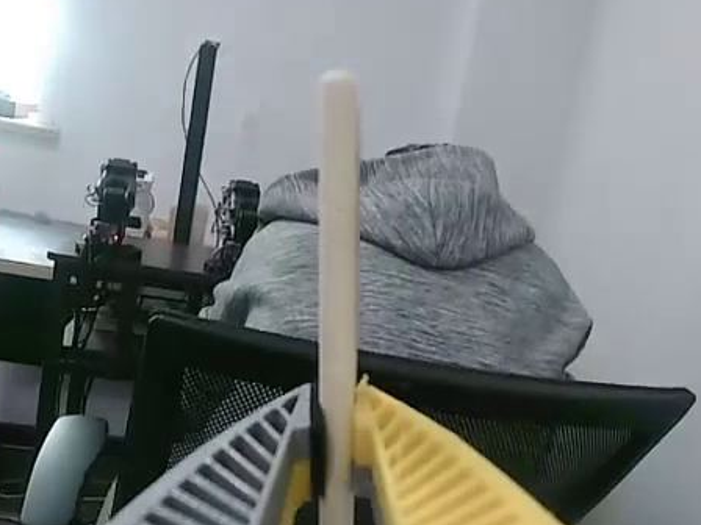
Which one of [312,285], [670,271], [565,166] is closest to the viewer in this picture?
[312,285]

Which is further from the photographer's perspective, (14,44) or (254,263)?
(14,44)

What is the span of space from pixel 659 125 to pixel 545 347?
71.6 centimetres

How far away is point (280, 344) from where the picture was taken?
468 mm

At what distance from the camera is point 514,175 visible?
1745mm

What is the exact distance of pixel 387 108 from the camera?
190.0cm

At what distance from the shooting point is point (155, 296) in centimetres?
125.9

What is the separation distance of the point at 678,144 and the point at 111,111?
1335 mm

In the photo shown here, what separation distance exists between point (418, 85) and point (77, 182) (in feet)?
3.02

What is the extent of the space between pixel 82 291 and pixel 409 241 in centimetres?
69.8

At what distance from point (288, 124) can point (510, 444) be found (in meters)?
1.45

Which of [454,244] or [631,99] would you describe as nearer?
[454,244]

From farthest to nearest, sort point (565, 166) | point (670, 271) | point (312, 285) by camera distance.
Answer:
point (565, 166) > point (670, 271) > point (312, 285)

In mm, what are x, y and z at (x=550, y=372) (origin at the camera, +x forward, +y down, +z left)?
(767, 120, -217)

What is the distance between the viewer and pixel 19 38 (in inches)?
70.98

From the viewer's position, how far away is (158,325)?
463mm

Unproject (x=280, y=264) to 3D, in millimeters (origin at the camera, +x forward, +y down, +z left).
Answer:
(792, 3, 77)

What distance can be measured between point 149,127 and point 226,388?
1.49 m

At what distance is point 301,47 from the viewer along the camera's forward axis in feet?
6.10

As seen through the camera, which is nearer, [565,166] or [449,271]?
[449,271]

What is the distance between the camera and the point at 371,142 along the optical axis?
6.260 feet

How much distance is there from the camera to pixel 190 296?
1.22 metres

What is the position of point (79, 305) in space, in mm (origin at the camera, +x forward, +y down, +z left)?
(1235, 74, 466)
